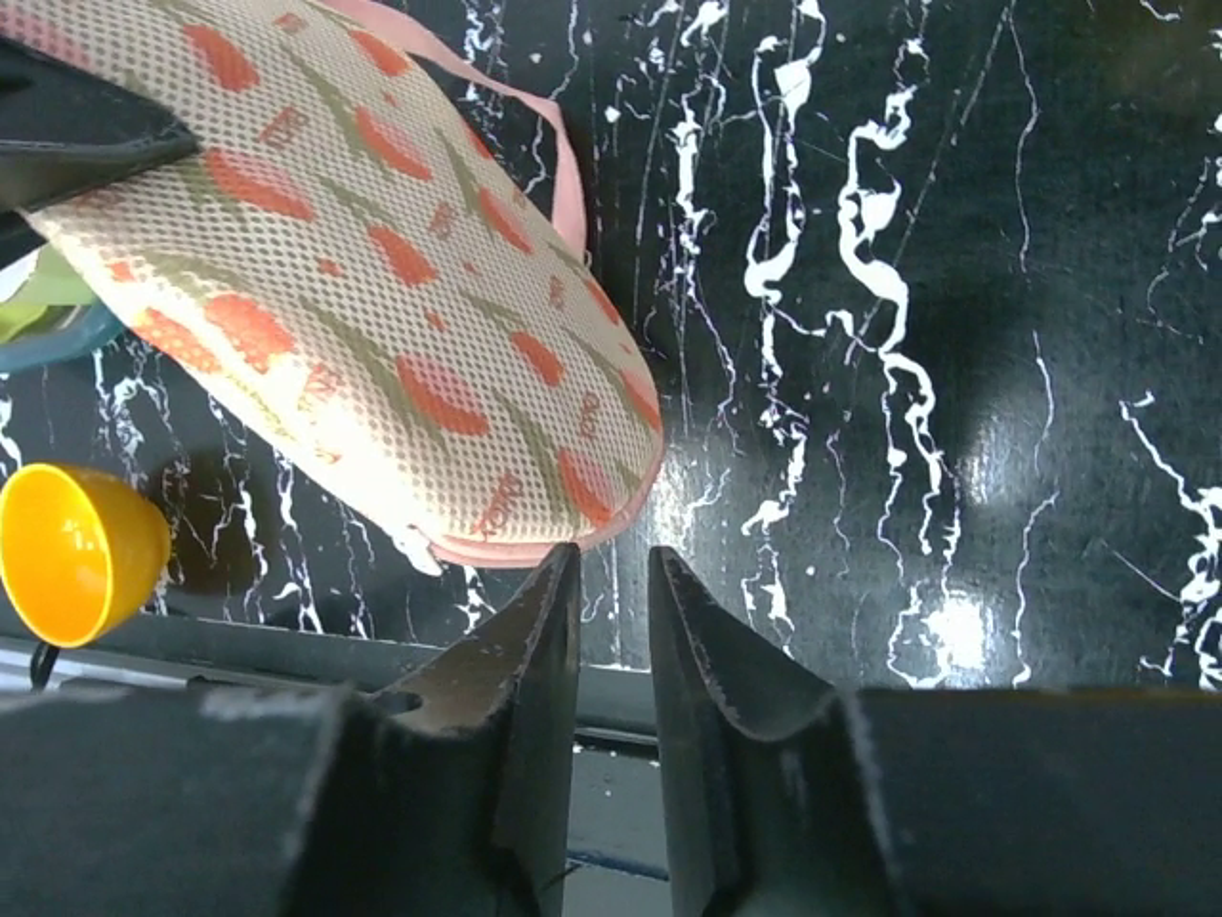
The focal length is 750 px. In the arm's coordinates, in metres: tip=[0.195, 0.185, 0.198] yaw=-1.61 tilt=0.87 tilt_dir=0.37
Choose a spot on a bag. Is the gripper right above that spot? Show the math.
Bag: at (350, 276)
Where the gripper would land: (806, 474)
Gap right in the picture ≈ -0.089 m
Gap up in the picture ≈ 0.067 m
Picture right, in the arm's axes = (cos(yaw), sin(yaw)) = (cos(-1.61), sin(-1.61)) = (-0.039, -0.999)
Picture up, in the arm's axes = (-sin(yaw), cos(yaw)) = (0.999, -0.039)
Move = gap right × picture right + gap up × picture up = -0.089 × (-0.039, -0.999) + 0.067 × (0.999, -0.039) = (0.070, 0.086) m
New position = tip + move = (0.195, 0.185) + (0.070, 0.086) = (0.265, 0.271) m
Length of the move = √(0.070² + 0.086²) = 0.111 m
Lined up (within 0.02 m)? 0.111 ≥ 0.02, so no
